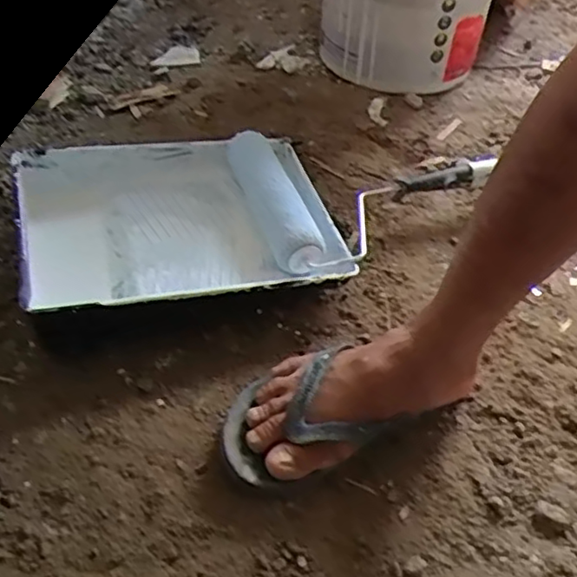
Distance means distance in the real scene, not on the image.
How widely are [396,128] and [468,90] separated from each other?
0.563ft

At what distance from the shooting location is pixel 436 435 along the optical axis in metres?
0.647

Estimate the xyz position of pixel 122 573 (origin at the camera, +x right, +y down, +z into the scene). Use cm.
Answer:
(-13.7, 23.7, 54.6)

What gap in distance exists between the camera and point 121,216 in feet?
2.618

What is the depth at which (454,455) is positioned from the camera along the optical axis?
24.87 inches

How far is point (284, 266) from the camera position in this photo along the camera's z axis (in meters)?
0.733

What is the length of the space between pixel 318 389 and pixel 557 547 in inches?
9.77

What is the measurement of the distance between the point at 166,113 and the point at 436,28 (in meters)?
0.434

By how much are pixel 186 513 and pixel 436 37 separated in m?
0.793

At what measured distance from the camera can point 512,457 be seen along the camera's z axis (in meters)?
0.628

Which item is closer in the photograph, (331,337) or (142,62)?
(331,337)

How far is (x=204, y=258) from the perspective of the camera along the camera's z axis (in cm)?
74.5

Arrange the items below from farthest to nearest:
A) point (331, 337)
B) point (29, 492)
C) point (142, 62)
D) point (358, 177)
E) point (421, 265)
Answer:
1. point (142, 62)
2. point (358, 177)
3. point (421, 265)
4. point (331, 337)
5. point (29, 492)

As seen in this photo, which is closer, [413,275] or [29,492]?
[29,492]

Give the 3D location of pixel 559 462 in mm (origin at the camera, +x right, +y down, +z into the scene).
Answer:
(259, 166, 626)

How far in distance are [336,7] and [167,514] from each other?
802 millimetres

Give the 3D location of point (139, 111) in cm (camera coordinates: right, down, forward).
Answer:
(-23.0, -27.2, 101.0)

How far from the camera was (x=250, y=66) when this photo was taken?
1.087m

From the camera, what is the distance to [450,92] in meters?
1.084

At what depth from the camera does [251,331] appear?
727mm

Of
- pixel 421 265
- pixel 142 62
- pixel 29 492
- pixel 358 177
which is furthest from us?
pixel 142 62

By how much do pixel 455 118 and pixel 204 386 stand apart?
2.053ft

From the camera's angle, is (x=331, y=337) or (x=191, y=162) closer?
(x=331, y=337)
